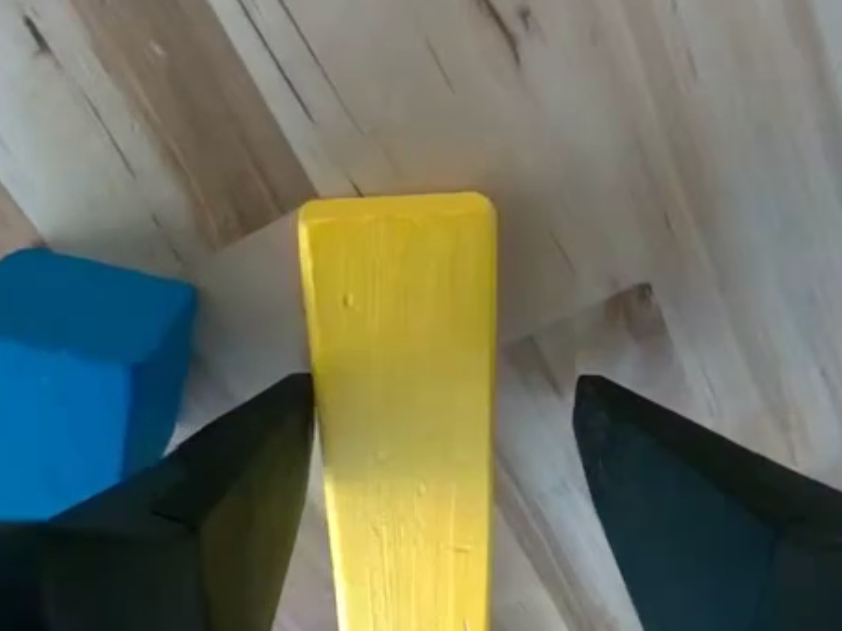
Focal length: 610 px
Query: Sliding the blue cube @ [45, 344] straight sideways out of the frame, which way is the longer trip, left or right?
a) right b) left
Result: a
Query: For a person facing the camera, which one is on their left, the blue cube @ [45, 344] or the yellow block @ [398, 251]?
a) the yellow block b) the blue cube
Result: a
